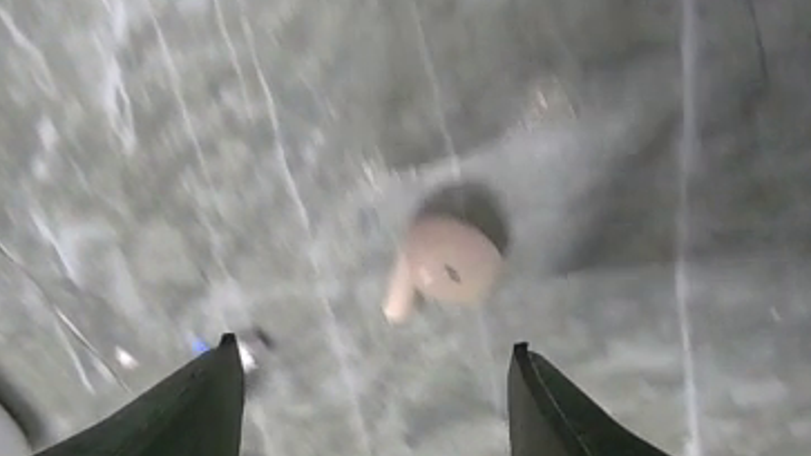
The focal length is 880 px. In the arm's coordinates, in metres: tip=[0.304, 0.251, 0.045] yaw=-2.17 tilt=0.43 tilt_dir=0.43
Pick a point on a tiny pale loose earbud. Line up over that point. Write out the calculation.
Tiny pale loose earbud: at (439, 269)
Spot straight below the gripper: (435, 262)
Offset right in the image ≈ 0.001 m
Offset up in the image ≈ -0.002 m
Image right, in the arm's axes = (cos(yaw), sin(yaw)) = (cos(-2.17), sin(-2.17)) = (-0.564, -0.826)
Image up, in the arm's axes = (-sin(yaw), cos(yaw)) = (0.826, -0.564)
Move = offset right × image right + offset up × image up = 0.001 × (-0.564, -0.826) + (-0.002) × (0.826, -0.564) = (-0.002, 0.000) m
New position = tip + move = (0.304, 0.251) + (-0.002, 0.000) = (0.302, 0.251) m
Length of the move = √((-0.002)² + 0.000²) = 0.002 m
Already lined up (within 0.02 m)? 0.002 < 0.02, so yes
